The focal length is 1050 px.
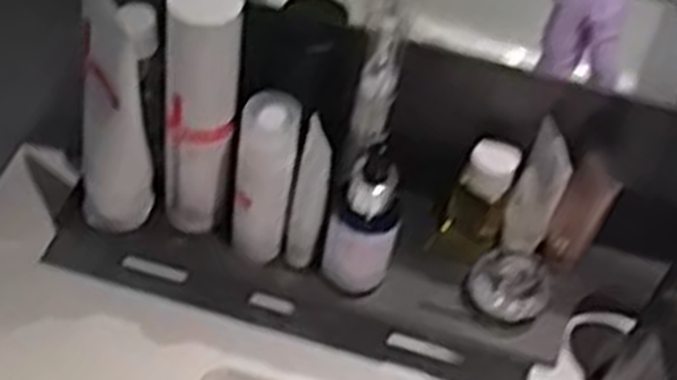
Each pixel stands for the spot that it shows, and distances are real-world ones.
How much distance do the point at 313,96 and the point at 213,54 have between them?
0.196ft

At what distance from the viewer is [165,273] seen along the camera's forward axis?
26.21 inches

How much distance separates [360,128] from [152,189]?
5.29 inches

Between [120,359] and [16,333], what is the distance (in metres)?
0.07

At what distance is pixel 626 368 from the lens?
61.3cm

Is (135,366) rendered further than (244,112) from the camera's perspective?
Yes

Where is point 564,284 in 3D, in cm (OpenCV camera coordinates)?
(13.1, 5.5, 61.5)

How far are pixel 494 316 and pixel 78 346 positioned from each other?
0.812 ft

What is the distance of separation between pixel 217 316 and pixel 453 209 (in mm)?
161

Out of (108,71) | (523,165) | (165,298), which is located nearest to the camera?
(108,71)

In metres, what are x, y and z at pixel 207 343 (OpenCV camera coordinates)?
(-0.079, 0.093, 0.628)

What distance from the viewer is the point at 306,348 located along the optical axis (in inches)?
24.88

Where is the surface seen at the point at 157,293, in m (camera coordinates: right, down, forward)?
(-0.116, 0.066, 0.663)

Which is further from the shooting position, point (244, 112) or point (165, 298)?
point (165, 298)

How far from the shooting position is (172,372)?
2.004 feet

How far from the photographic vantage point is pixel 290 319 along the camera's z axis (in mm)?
644

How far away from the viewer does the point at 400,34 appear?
520 millimetres

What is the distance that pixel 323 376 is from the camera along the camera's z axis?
626 mm

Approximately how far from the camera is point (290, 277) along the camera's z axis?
60.5 cm

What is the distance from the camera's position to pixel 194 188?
581 mm

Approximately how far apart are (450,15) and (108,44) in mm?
523

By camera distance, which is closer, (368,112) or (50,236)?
(368,112)

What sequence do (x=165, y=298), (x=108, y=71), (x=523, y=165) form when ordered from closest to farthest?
(x=108, y=71) < (x=523, y=165) < (x=165, y=298)
